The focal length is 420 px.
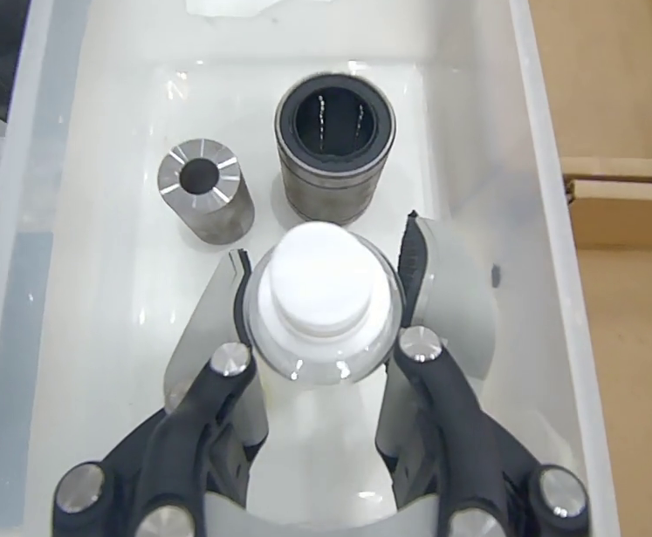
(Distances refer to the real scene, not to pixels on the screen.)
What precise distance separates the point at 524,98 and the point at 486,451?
0.134m

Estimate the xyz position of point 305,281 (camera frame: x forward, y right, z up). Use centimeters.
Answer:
(9.4, -0.5, -0.3)

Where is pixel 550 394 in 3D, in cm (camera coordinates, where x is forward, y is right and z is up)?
(14.1, 7.7, -4.4)

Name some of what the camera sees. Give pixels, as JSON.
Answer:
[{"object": "clear bin", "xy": [527, 97]}]

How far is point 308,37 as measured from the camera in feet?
0.796

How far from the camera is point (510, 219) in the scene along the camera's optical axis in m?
0.166

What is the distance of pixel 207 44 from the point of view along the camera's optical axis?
9.65 inches

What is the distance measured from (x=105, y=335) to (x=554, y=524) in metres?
0.222

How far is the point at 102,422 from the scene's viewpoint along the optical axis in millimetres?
216

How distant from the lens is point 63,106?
0.550 feet

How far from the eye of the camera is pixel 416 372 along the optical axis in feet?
0.278

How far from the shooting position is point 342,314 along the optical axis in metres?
0.092

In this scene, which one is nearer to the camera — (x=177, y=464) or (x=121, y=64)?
(x=177, y=464)

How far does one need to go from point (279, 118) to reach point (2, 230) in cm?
10.7

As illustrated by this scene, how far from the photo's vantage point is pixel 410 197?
244 millimetres

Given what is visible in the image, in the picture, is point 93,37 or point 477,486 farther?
point 93,37

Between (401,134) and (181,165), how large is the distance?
13.2 centimetres

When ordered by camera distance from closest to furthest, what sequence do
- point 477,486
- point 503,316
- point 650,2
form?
point 477,486
point 503,316
point 650,2
